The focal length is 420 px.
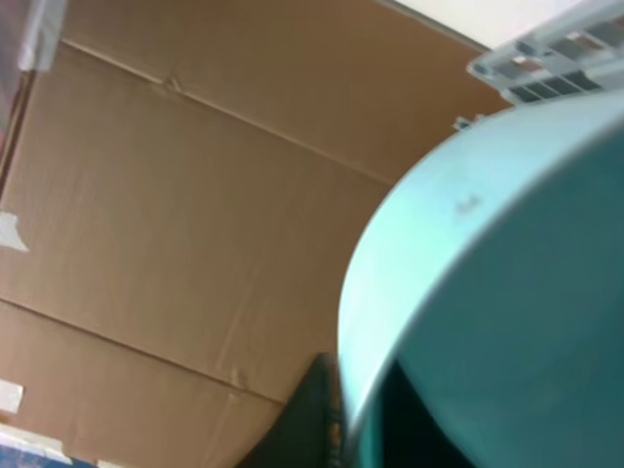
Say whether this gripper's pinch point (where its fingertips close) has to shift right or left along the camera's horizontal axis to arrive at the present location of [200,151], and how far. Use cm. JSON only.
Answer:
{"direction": "left", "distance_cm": 15.9}

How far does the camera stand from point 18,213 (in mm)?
620

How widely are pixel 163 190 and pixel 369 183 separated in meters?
0.289

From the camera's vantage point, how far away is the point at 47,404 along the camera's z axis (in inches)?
26.62

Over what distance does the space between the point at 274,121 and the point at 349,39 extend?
14.8 cm

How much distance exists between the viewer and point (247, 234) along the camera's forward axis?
0.613 meters

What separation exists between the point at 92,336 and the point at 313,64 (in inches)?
20.06

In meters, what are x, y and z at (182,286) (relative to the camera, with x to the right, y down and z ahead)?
(-0.187, 0.077, 0.632)

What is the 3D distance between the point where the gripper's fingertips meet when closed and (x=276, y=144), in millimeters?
522

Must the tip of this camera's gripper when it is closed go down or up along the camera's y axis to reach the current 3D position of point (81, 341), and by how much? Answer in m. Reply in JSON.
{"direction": "down", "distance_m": 0.125}

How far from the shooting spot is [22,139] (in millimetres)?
604

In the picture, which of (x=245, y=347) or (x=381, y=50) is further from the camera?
(x=245, y=347)

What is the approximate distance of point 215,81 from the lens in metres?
0.580

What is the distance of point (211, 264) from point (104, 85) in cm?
28.1

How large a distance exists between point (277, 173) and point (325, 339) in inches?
10.16

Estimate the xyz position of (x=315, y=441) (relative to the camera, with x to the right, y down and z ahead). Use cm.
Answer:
(0.1, 3.0, 6.0)

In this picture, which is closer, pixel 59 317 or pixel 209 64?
pixel 209 64

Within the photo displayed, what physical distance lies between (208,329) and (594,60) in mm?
576

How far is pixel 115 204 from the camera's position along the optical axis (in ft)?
2.007

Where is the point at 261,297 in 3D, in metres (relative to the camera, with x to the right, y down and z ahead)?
(-0.072, 0.093, 0.630)

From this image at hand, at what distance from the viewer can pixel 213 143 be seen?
0.593 m

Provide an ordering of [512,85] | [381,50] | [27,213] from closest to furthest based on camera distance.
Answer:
[512,85]
[381,50]
[27,213]

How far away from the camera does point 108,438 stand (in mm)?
684

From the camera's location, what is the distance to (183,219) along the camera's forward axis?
0.612 m

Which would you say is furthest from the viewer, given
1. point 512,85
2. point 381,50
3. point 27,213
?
point 27,213

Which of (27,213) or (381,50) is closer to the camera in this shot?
(381,50)

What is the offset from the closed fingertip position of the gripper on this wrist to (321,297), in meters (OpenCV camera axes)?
(0.008, 0.059, 0.531)
